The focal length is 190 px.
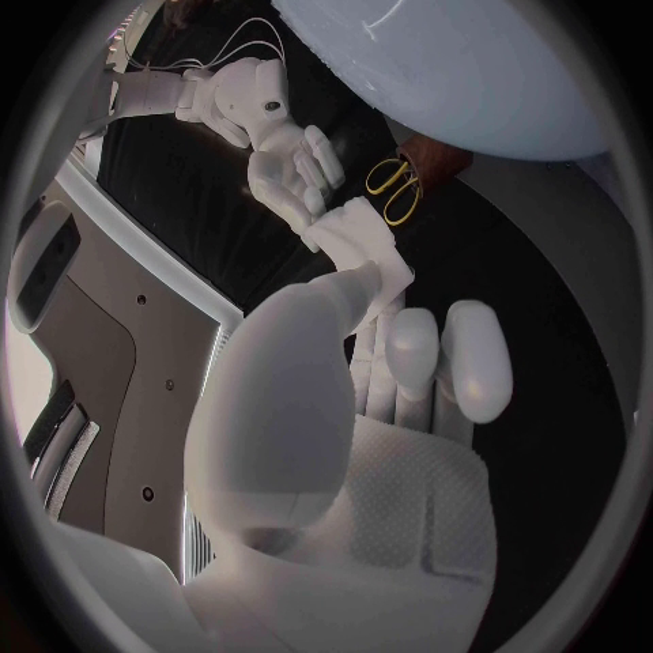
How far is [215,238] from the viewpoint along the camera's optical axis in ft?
3.82

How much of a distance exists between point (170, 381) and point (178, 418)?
213 millimetres

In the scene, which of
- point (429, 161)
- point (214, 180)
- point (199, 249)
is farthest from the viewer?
point (199, 249)

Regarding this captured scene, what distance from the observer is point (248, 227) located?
3.786ft

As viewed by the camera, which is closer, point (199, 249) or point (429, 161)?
point (429, 161)

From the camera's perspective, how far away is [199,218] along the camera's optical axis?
102.3 cm

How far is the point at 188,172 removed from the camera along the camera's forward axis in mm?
789

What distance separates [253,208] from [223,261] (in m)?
0.48

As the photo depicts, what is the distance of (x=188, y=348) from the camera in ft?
3.83

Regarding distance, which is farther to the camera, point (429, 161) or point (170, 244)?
point (170, 244)

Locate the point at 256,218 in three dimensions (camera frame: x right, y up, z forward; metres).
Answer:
(-0.484, 0.592, 1.114)

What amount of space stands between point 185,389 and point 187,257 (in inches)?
33.42

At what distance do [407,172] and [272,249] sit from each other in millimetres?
1183

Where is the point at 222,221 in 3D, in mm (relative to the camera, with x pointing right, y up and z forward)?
(-731, 591, 1080)

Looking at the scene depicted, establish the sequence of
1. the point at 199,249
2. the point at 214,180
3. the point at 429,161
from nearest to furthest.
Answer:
1. the point at 429,161
2. the point at 214,180
3. the point at 199,249

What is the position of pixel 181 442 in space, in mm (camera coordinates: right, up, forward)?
(-1006, -633, 942)

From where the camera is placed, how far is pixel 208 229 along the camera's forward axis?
3.606 ft

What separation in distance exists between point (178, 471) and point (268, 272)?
4.511ft

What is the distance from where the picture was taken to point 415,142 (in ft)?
0.73

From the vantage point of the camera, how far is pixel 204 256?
49.29 inches

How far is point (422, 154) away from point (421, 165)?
16 mm

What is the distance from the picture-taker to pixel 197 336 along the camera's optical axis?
1.26 meters
